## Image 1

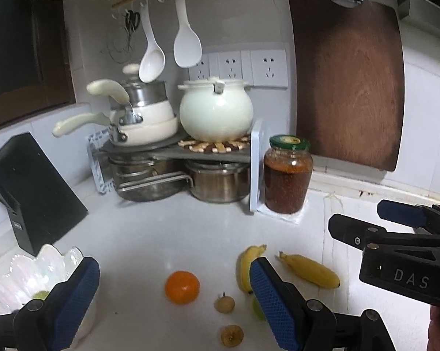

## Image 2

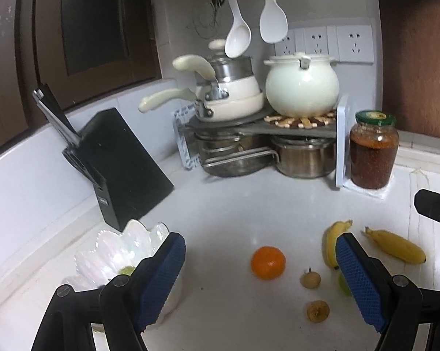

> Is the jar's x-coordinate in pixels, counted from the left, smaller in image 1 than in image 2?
Yes
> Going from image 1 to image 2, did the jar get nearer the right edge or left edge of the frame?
Right edge
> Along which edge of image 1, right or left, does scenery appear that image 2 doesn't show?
Right
